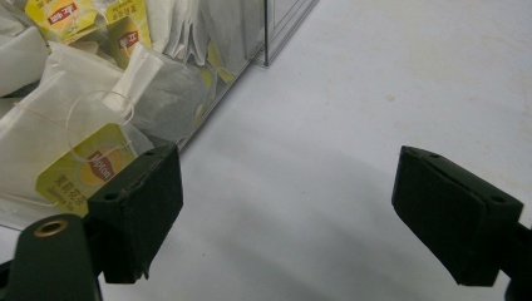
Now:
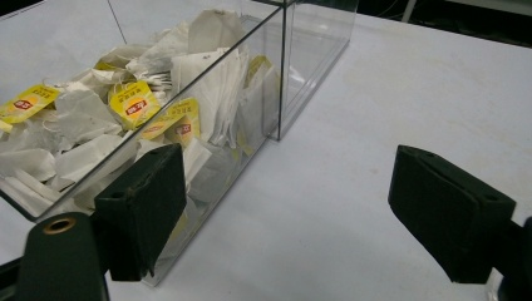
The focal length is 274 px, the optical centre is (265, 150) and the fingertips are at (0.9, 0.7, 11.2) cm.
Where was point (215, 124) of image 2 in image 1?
[171, 28]
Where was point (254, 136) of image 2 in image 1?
[231, 53]
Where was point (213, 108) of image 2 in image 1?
[167, 4]
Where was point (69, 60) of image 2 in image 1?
out of view
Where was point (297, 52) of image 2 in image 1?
out of view
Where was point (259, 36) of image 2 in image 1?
out of view
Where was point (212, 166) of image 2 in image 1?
[172, 89]
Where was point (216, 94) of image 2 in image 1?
out of view
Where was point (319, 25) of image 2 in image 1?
out of view
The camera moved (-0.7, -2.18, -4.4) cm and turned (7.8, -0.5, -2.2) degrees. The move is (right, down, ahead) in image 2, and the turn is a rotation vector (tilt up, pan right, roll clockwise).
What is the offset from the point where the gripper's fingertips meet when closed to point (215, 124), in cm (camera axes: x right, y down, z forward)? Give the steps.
Same point in image 1: (171, 28)
Lens distortion: small
Without the rotation = (171, 28) rotated by (-7.8, 0.5, 2.2) degrees = (182, 67)
Disparity in y = 67 - 124 = -57 px
Pixels from centre = 67 - 150 = -83 px
Depth = (focal length * move down - pixels from centre * move ahead) / disparity = (274 * (-2.18) - (-83) * (-4.4)) / (-57) = (-597.32 - 365.2) / (-57) = -962.52 / (-57) = 16.9 cm
Right of the camera = (x - centre x) * depth / focal length = (215 - 265) * 16.9 / 274 = -3.1 cm
Down from the camera = (y - centre y) * depth / focal length = (124 - 150) * 16.9 / 274 = -1.6 cm
From the fingertips = (right, down, depth) - fingertips = (-3.1, -1.6, 16.9) - (0.9, 0.7, 11.2) = (-4.0, -2.3, 5.7) cm
Between the fingers? no
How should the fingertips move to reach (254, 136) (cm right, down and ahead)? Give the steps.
Same point in image 1: (231, 53)
Lens distortion: small
Without the rotation = (231, 53) rotated by (-7.8, 0.5, 2.2) degrees = (238, 92)
Disparity in y = 92 - 136 = -44 px
Pixels from centre = 92 - 150 = -58 px
Depth = (focal length * move down - pixels from centre * move ahead) / disparity = (274 * (-2.18) - (-58) * (-4.4)) / (-44) = (-597.32 - 255.2) / (-44) = -852.52 / (-44) = 19.4 cm
Right of the camera = (x - centre x) * depth / focal length = (254 - 265) * 19.4 / 274 = -0.8 cm
Down from the camera = (y - centre y) * depth / focal length = (136 - 150) * 19.4 / 274 = -1.0 cm
From the fingertips = (right, down, depth) - fingertips = (-0.8, -1.0, 19.4) - (0.9, 0.7, 11.2) = (-1.7, -1.7, 8.2) cm
Between the fingers? no
